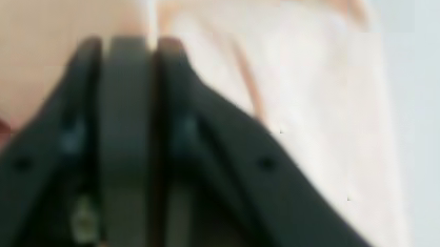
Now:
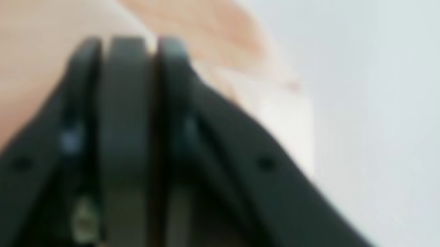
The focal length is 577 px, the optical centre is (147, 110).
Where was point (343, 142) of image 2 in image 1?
out of view
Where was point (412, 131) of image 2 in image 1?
out of view
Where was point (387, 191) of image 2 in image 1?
out of view
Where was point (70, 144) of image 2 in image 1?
on the gripper
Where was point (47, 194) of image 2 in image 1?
on the gripper
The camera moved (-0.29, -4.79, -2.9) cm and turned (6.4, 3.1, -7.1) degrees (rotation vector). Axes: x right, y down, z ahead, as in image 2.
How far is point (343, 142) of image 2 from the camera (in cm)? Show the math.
In image 1: out of view, so can't triangulate
Estimated depth ≈ 23.2 cm
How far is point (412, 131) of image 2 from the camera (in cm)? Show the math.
In image 1: out of view, so can't triangulate
Estimated depth ≈ 22.9 cm
